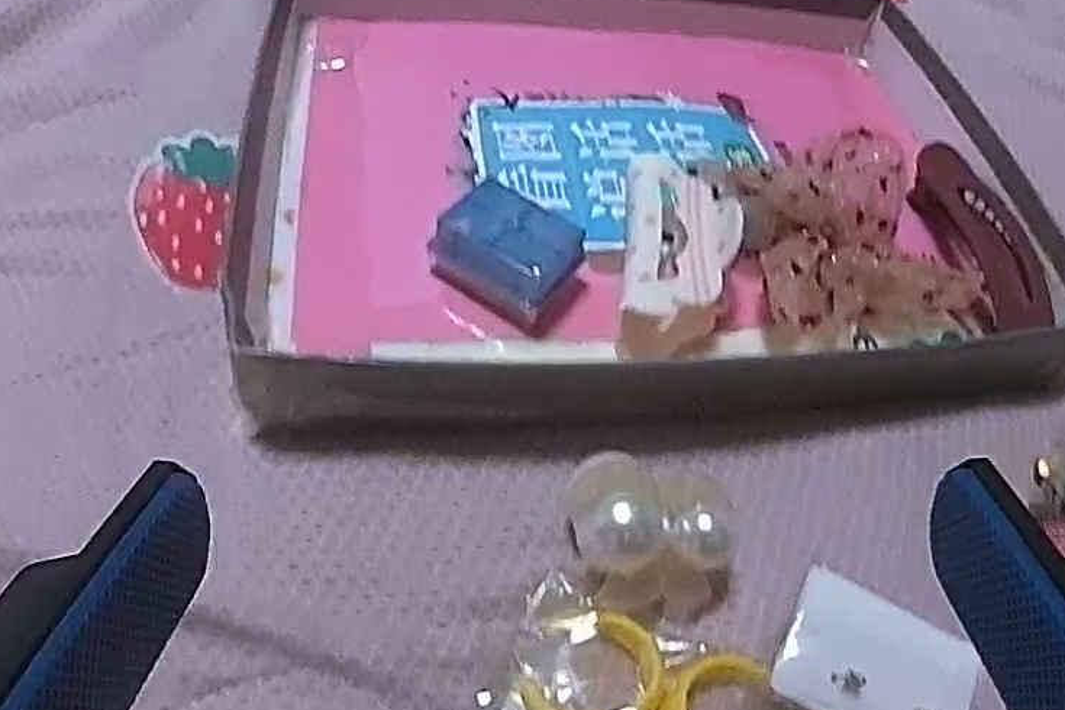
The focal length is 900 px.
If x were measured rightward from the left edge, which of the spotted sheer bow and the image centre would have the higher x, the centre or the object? the object
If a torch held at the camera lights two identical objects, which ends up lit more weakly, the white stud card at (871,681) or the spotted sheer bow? the spotted sheer bow
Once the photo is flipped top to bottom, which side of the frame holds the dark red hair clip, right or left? right
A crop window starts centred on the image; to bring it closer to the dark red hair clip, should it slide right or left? right
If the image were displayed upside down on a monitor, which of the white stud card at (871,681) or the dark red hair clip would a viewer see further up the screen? the white stud card
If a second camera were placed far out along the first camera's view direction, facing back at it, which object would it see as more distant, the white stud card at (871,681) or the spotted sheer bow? the white stud card
